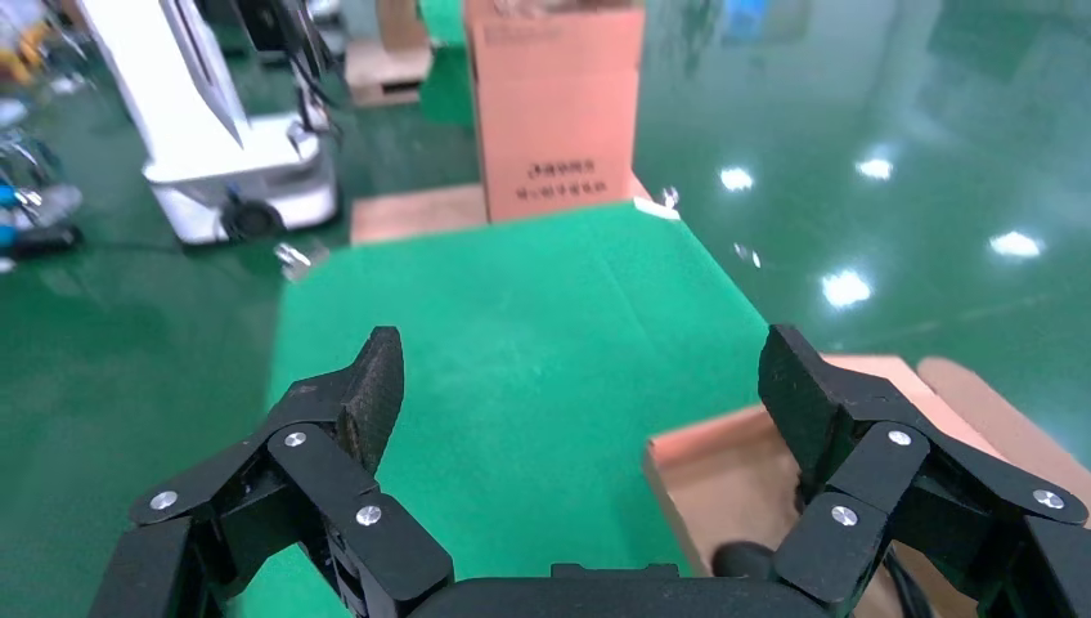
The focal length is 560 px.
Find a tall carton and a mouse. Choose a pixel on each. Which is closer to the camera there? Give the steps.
Tall carton: at (555, 104), depth: about 134.5 cm
Mouse: at (745, 559), depth: about 44.6 cm
Compare the depths: 44.6 < 134.5
Answer: mouse
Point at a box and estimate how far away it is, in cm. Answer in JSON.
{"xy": [719, 469], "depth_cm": 53.8}
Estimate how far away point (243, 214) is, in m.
1.965
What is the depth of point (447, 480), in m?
0.535
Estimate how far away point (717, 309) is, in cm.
70.4
